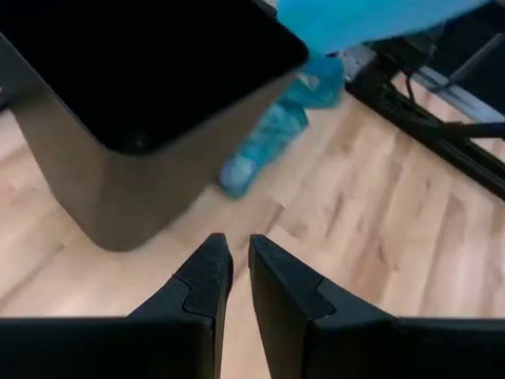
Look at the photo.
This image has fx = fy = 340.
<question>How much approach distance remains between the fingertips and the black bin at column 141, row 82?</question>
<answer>34.0 cm</answer>
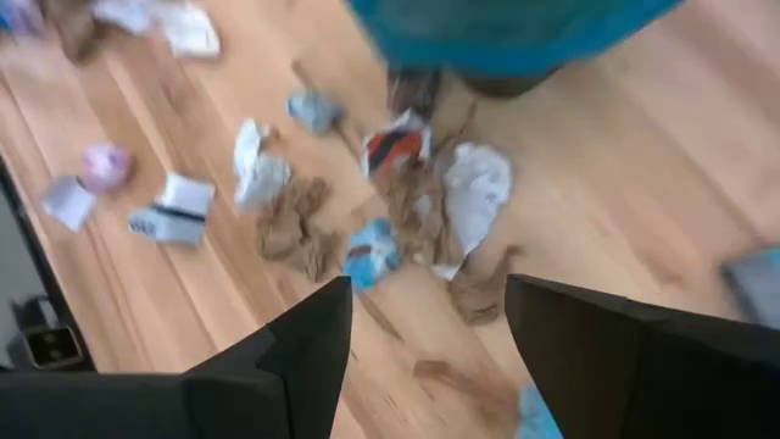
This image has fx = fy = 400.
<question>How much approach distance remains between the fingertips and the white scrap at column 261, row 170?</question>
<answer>27.0 cm</answer>
